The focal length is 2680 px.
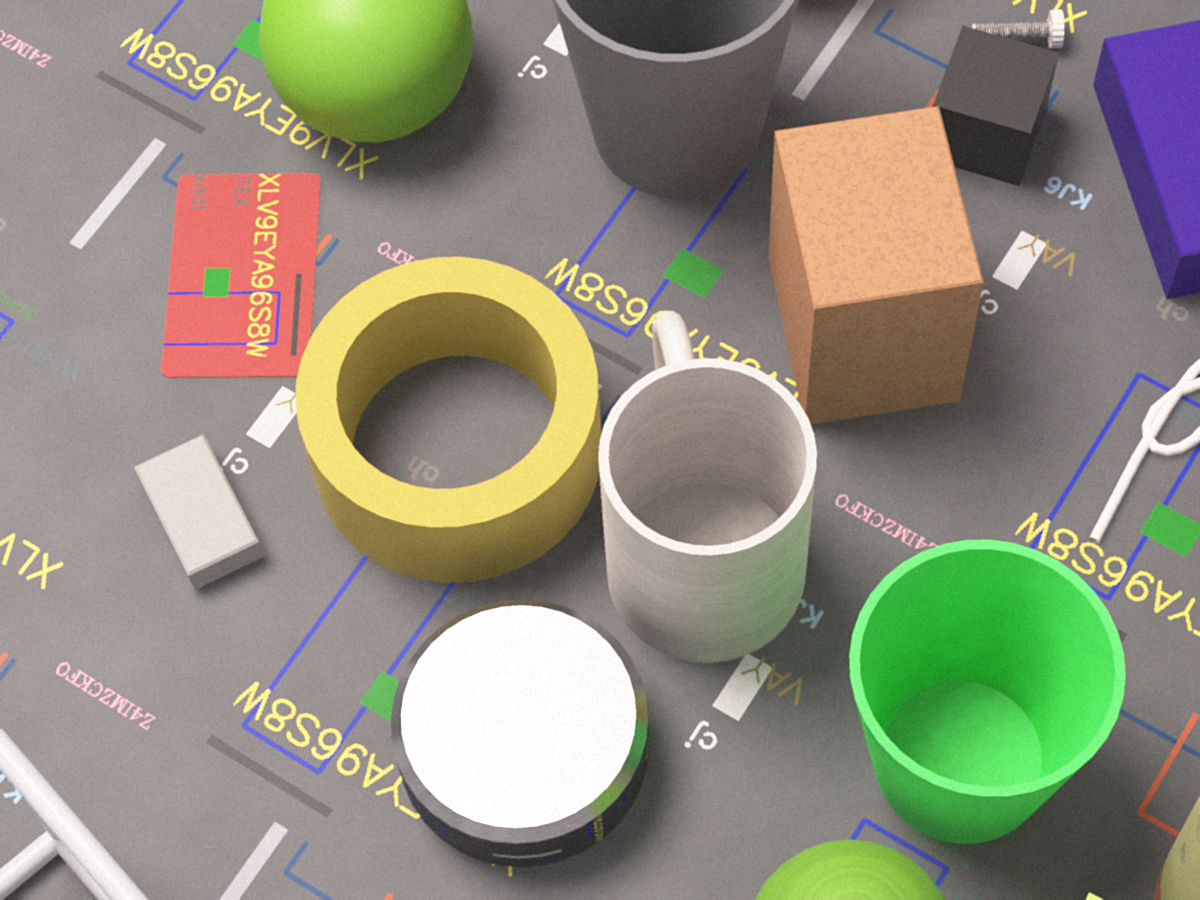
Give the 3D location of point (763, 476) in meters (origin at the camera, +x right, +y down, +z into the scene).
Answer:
(0.057, 0.009, 0.927)

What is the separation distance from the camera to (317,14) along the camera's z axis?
3.154 feet

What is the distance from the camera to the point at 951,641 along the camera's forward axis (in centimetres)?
89.0

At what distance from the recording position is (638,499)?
936 mm

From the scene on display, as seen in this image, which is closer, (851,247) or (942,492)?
(851,247)

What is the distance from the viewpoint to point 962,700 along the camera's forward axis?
2.986ft

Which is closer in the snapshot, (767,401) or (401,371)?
(767,401)

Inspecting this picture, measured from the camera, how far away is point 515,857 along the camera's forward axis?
0.880 m

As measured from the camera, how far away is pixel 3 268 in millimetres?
1000

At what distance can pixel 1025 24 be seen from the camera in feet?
3.351

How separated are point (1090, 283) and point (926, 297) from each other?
0.120m

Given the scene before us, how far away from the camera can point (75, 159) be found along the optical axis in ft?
3.346

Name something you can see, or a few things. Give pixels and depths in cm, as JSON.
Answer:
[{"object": "box", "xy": [872, 264], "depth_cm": 88.8}, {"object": "block", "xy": [994, 102], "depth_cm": 97.5}]

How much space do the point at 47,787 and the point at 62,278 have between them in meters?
0.259

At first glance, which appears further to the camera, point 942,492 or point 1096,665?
point 942,492

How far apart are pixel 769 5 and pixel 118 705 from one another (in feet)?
1.114

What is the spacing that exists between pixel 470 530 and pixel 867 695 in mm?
147

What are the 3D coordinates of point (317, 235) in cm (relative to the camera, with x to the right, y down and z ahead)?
(-10.6, -8.0, 100.2)
